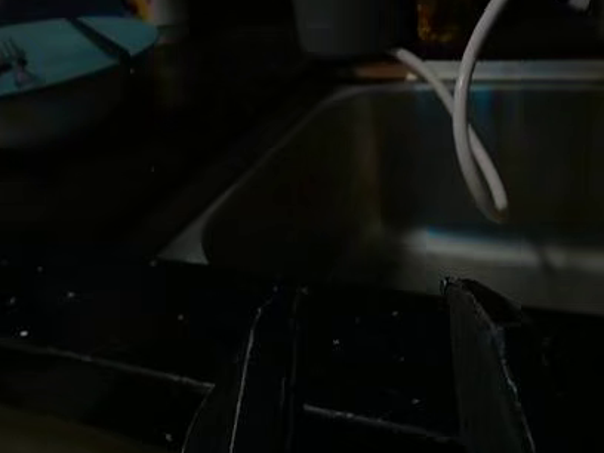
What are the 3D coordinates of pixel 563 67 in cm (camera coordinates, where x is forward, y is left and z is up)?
(55.4, -24.8, 15.2)

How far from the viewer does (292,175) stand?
0.52 meters

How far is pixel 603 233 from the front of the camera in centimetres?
58.8

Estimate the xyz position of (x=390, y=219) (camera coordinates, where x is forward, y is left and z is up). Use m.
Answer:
(0.651, -0.096, 0.008)

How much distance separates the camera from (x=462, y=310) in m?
0.10

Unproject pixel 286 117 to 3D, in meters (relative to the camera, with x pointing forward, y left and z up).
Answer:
(0.533, 0.013, 0.097)

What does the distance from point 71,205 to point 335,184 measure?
11.36 inches

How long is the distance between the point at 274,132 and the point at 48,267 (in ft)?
0.84

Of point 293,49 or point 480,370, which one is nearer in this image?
point 480,370

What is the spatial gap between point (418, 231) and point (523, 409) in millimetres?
589

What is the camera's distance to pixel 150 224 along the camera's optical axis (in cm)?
36.5

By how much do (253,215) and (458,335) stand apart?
14.26 inches

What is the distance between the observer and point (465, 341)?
9.7 cm

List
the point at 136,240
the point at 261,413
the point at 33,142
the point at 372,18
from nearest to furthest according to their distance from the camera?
1. the point at 261,413
2. the point at 136,240
3. the point at 33,142
4. the point at 372,18

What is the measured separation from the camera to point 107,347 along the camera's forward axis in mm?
232

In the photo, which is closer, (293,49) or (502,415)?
(502,415)

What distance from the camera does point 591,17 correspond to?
56.2 centimetres

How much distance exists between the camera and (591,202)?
0.58 m

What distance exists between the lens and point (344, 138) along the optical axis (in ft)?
1.95

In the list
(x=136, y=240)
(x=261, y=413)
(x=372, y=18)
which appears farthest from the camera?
(x=372, y=18)

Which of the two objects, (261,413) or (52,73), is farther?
(52,73)

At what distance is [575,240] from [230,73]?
39.0 centimetres

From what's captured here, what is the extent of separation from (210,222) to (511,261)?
0.35 metres
